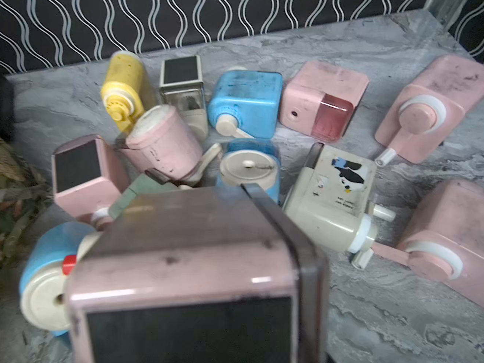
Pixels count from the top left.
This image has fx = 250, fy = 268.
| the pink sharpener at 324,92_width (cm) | 7.8 |
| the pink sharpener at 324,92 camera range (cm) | 27.7 |
